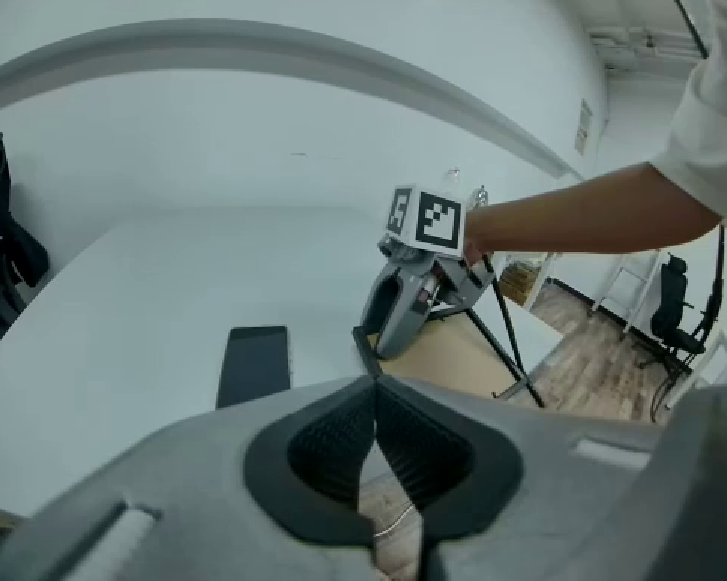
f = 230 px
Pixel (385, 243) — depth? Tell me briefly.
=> The depth of pixel (385, 243) is 262 millimetres.
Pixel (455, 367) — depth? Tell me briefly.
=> The depth of pixel (455, 367) is 256 millimetres.
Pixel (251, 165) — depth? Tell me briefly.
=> The depth of pixel (251, 165) is 874 millimetres.
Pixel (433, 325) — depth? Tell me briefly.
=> The depth of pixel (433, 325) is 295 millimetres.
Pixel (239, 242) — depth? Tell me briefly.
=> The depth of pixel (239, 242) is 532 millimetres.
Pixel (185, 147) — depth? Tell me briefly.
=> The depth of pixel (185, 147) is 711 millimetres.
